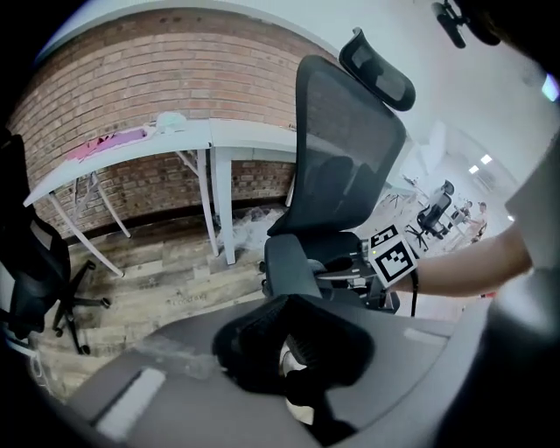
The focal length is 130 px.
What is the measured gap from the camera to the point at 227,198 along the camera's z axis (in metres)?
0.473

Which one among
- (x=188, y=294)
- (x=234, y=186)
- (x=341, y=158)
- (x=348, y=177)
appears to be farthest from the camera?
(x=234, y=186)

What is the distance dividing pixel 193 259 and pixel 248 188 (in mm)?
725

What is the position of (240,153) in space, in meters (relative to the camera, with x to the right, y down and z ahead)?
(-0.138, -0.240, 0.364)

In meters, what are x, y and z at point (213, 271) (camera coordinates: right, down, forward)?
(-0.465, 0.265, 0.775)

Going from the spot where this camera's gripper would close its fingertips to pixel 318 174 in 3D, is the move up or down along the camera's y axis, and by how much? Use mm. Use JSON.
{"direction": "up", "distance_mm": 212}

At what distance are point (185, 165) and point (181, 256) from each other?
62.5 cm

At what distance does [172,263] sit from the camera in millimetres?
714

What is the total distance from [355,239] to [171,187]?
125.3 cm

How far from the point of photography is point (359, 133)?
12.39 inches

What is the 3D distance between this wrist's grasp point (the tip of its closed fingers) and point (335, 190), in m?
0.379

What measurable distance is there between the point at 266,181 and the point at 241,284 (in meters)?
0.882

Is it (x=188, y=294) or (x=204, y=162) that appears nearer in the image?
(x=204, y=162)

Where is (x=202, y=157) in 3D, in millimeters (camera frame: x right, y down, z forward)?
(-287, -255, 384)

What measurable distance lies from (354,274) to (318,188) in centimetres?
25.9

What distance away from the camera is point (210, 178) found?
84.7 cm

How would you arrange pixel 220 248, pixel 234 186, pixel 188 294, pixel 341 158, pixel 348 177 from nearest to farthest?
pixel 341 158
pixel 348 177
pixel 188 294
pixel 220 248
pixel 234 186

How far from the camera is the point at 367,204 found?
0.503 m

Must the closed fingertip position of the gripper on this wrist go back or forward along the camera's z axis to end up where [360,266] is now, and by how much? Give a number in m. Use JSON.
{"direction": "forward", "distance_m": 0.111}

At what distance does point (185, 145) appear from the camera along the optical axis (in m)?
0.255

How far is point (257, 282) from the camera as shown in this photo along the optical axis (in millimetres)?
813

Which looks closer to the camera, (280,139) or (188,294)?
(280,139)

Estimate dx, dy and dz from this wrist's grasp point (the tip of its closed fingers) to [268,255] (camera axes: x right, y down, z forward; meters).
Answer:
(-0.038, -0.009, 0.128)

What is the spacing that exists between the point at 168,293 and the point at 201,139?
33.03 inches

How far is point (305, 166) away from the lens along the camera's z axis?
32.1cm

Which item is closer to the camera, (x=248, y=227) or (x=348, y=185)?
(x=348, y=185)

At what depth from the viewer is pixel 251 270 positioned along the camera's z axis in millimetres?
853
